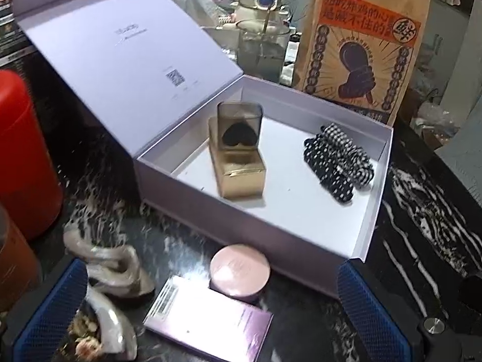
Operator: Which side should I shove the brown paper bag @ (362,51) from, left or right, so it slides out of the frame across the more distant side edge?
A) left
B) right
Robot: B)
Operator: With a gradient filter shading the upper part of the frame, which of the dark lid or the purple flat pack receives heavier shading?
A) the purple flat pack
B) the dark lid
Robot: B)
Operator: Within the frame, could more equal-width items be lined up side by side to the right of the brown paper bag @ (362,51) than to its left?
A) yes
B) no
Robot: B)
